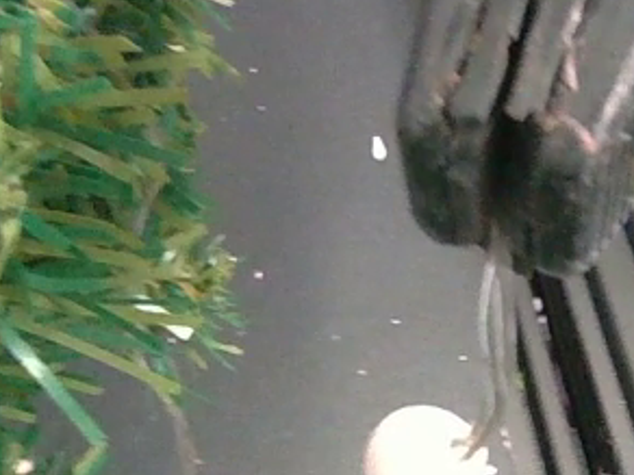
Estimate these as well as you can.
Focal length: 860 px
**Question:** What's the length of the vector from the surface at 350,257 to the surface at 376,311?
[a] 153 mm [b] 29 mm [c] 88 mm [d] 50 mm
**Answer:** b

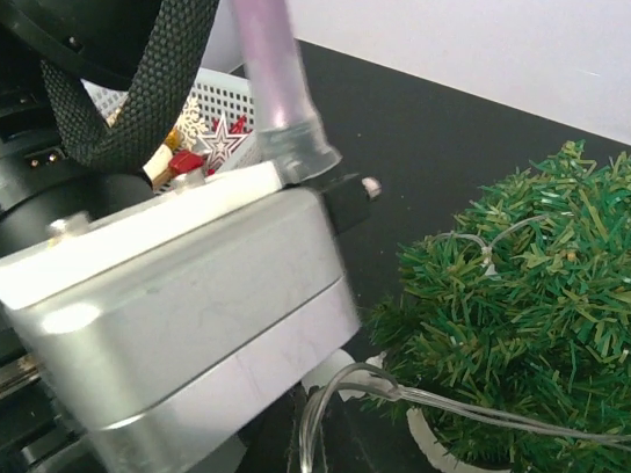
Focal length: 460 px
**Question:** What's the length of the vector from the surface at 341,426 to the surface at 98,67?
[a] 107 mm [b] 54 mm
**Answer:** a

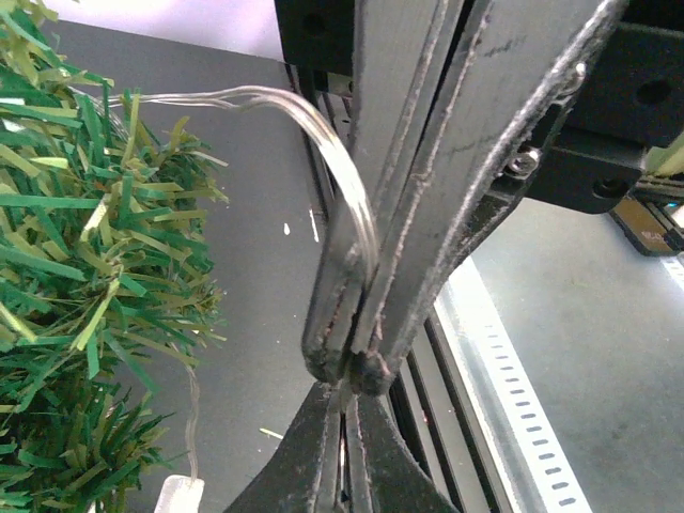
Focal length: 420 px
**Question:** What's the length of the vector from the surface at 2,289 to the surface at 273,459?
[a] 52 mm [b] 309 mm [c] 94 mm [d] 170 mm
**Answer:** a

